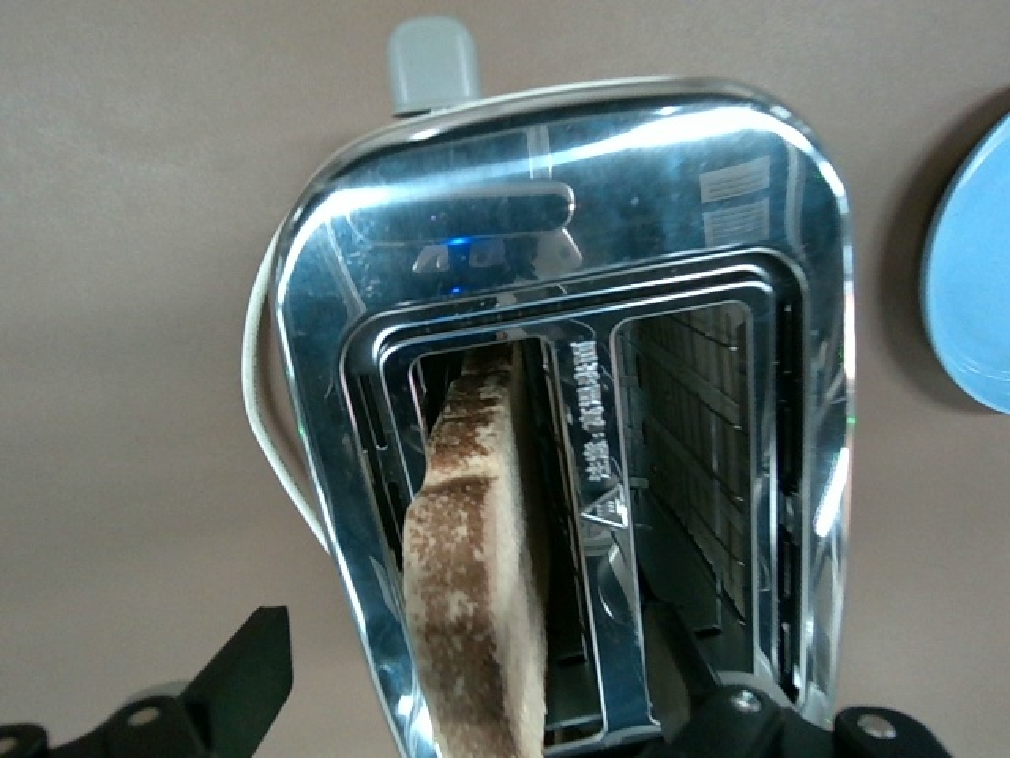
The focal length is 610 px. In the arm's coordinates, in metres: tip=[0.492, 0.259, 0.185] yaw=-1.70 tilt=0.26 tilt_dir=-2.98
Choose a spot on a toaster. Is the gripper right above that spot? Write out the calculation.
Toaster: at (643, 232)
Where the gripper would land: (471, 617)
Offset right in the picture ~ 0.046 m
Offset up in the picture ~ 0.098 m
Picture right, in the arm's axes = (cos(yaw), sin(yaw)) = (cos(-1.70), sin(-1.70)) = (-0.129, -0.992)
Picture up, in the arm's axes = (-sin(yaw), cos(yaw)) = (0.992, -0.129)
Move = offset right * picture right + offset up * picture up = 0.046 * (-0.129, -0.992) + 0.098 * (0.992, -0.129) = (0.091, -0.058) m
New position = tip + move = (0.492, 0.259) + (0.091, -0.058) = (0.583, 0.201) m
Distance to move = sqrt(0.091**2 + (-0.058)**2) = 0.108 m
Lined up (within 0.02 m)? 0.108 >= 0.02, so no
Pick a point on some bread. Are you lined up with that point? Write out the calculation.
Bread: at (475, 537)
Where the gripper would land: (471, 617)
Offset right in the picture ~ 0.002 m
Offset up in the picture ~ 0.038 m
Picture right, in the arm's axes = (cos(yaw), sin(yaw)) = (cos(-1.70), sin(-1.70)) = (-0.129, -0.992)
Picture up, in the arm's axes = (-sin(yaw), cos(yaw)) = (0.992, -0.129)
Move = offset right * picture right + offset up * picture up = 0.002 * (-0.129, -0.992) + 0.038 * (0.992, -0.129) = (0.037, -0.007) m
New position = tip + move = (0.492, 0.259) + (0.037, -0.007) = (0.529, 0.252) m
Distance to move = sqrt(0.037**2 + (-0.007)**2) = 0.038 m
Lined up (within 0.02 m)? 0.038 >= 0.02, so no
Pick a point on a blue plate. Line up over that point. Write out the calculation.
Blue plate: at (966, 267)
Where the gripper would land: (471, 617)
Offset right in the picture ~ 0.286 m
Offset up in the picture ~ 0.056 m
Picture right, in the arm's axes = (cos(yaw), sin(yaw)) = (cos(-1.70), sin(-1.70)) = (-0.129, -0.992)
Picture up, in the arm's axes = (-sin(yaw), cos(yaw)) = (0.992, -0.129)
Move = offset right * picture right + offset up * picture up = 0.286 * (-0.129, -0.992) + 0.056 * (0.992, -0.129) = (0.019, -0.291) m
New position = tip + move = (0.492, 0.259) + (0.019, -0.291) = (0.511, -0.032) m
Distance to move = sqrt(0.019**2 + (-0.291)**2) = 0.292 m
Lined up before moving (within 0.02 m)? 0.292 >= 0.02, so no
